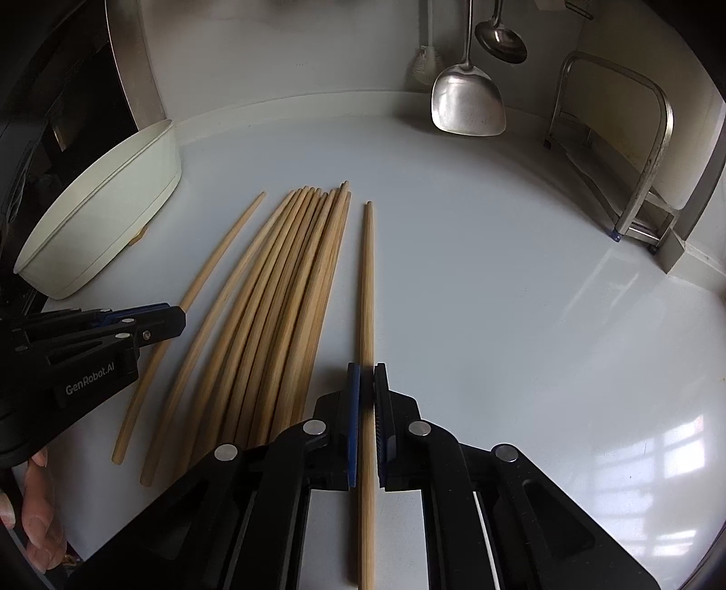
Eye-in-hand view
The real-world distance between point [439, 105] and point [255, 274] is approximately 28.1 cm.
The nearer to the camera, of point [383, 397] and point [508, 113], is point [383, 397].
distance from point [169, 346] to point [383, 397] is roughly 13.8 cm
